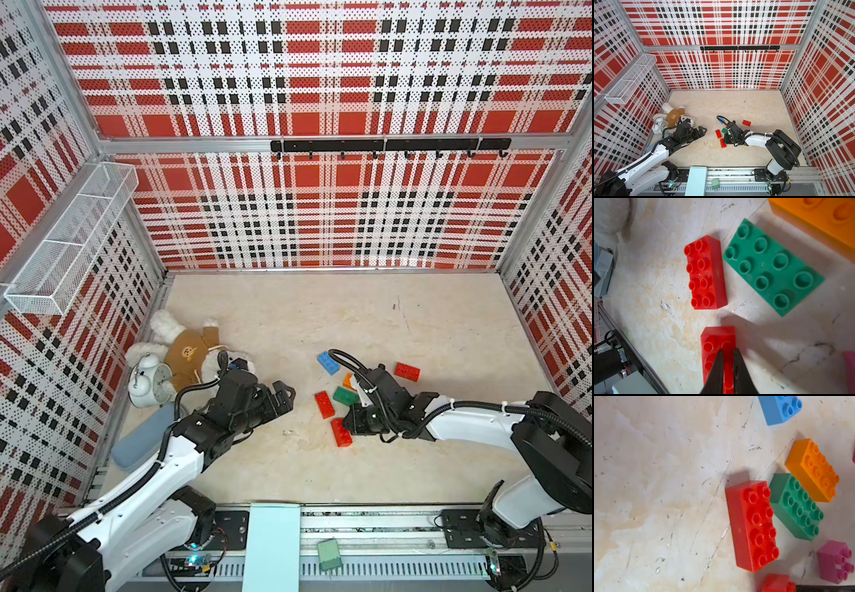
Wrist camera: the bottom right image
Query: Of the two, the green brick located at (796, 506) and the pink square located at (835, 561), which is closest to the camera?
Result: the green brick
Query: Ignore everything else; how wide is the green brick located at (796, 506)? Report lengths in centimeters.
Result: around 3.5 cm
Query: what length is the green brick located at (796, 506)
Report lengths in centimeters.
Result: around 6.5 cm
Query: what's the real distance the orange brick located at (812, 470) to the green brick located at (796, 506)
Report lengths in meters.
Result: around 0.044 m
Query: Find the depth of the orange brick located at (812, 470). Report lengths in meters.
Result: around 0.266 m
